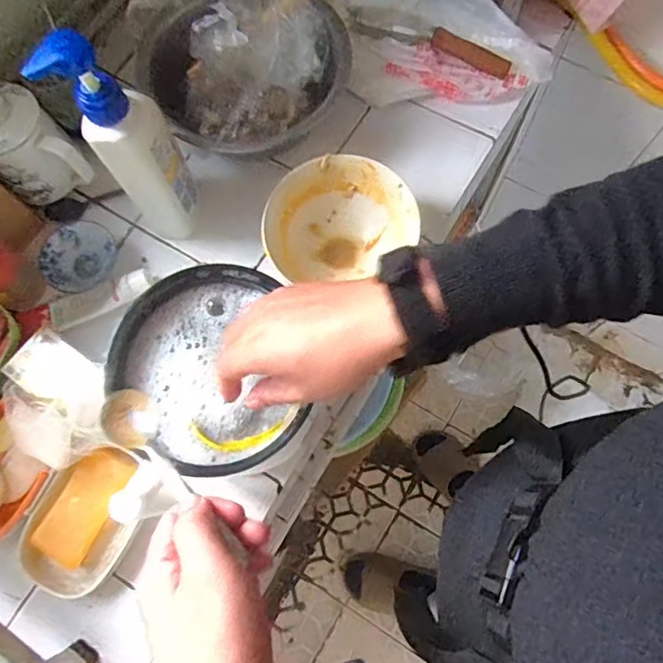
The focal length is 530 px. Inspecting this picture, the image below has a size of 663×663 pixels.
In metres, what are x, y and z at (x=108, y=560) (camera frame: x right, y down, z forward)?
(-0.215, 0.220, 0.514)

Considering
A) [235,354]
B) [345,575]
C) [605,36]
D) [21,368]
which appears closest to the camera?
[235,354]

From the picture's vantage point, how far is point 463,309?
0.966 feet

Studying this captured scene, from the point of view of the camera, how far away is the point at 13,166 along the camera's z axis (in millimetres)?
565

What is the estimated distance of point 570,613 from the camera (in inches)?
10.39

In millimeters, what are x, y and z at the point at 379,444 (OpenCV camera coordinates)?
(125, 294, 1387)

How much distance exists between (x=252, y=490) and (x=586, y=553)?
328 millimetres

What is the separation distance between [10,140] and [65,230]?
0.330 ft

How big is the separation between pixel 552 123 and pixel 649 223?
69.6 cm

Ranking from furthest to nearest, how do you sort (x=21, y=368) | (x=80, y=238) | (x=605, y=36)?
(x=605, y=36)
(x=80, y=238)
(x=21, y=368)

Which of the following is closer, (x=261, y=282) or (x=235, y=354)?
(x=235, y=354)

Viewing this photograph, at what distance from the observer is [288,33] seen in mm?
546

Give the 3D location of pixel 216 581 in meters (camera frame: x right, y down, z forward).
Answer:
(-0.056, 0.121, 0.259)

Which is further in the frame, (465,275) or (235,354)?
(235,354)

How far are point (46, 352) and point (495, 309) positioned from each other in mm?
448

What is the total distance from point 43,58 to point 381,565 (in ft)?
4.075

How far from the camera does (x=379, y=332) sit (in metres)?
0.304

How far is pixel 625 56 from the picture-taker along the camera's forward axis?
0.695 meters

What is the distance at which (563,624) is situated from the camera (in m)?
0.266

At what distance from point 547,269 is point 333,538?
46.64 inches

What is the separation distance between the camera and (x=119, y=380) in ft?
1.452

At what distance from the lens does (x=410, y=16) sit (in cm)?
64.8
